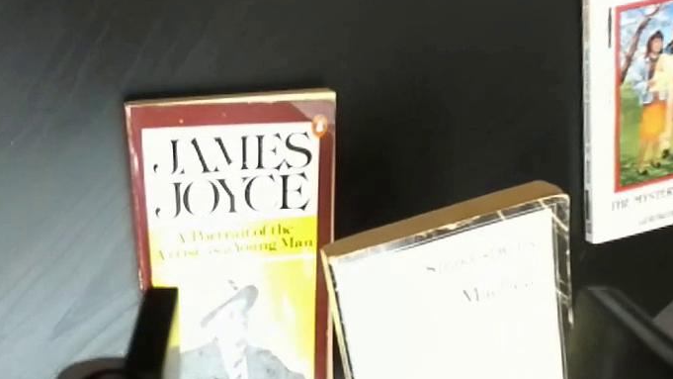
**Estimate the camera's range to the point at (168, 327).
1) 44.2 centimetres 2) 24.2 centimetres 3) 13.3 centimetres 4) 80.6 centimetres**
3

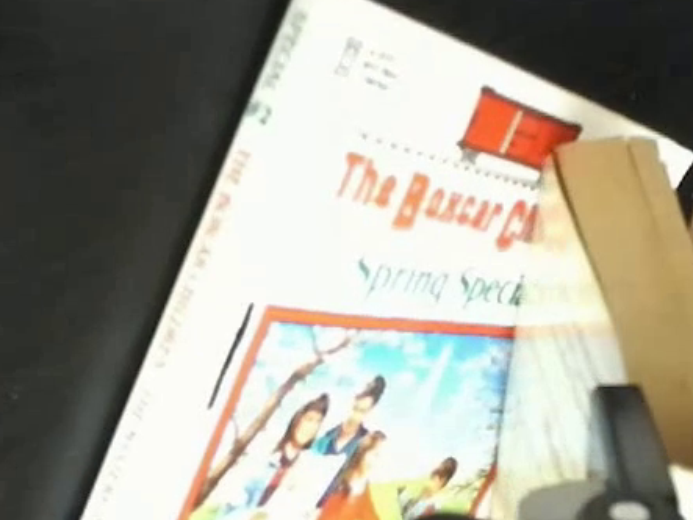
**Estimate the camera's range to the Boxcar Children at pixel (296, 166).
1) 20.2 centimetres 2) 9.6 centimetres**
1

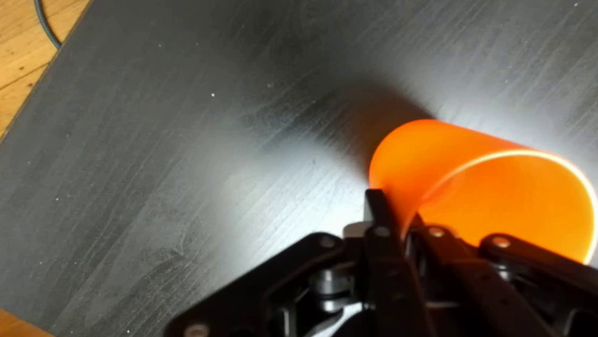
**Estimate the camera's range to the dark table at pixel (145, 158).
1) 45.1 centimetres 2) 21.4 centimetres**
2

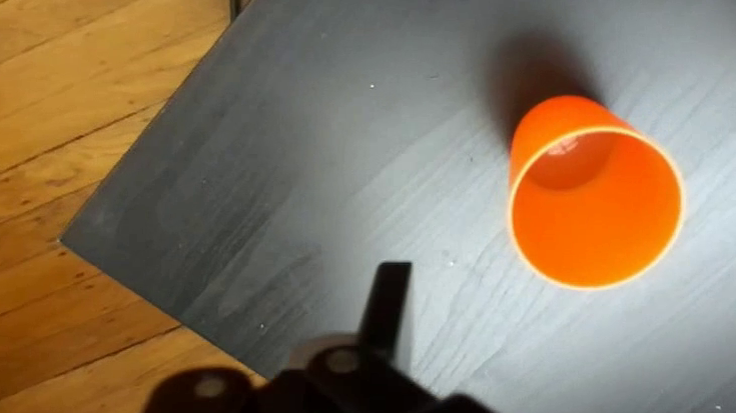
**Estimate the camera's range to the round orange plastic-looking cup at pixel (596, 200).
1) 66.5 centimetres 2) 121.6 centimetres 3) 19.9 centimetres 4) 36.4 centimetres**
4

